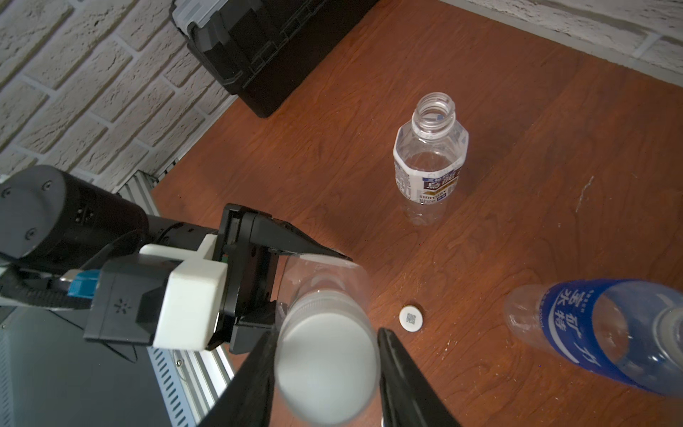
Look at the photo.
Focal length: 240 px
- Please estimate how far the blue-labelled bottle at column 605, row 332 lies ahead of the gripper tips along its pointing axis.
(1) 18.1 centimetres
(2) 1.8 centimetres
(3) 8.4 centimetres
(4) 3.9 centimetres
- (4) 3.9 centimetres
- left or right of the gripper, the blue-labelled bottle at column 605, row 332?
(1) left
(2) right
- (2) right
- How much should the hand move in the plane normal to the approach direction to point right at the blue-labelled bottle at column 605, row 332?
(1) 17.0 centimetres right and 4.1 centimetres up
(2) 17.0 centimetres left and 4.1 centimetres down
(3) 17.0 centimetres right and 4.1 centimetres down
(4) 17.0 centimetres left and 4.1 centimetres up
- (3) 17.0 centimetres right and 4.1 centimetres down
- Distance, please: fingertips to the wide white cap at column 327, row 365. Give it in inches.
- 0.6 inches
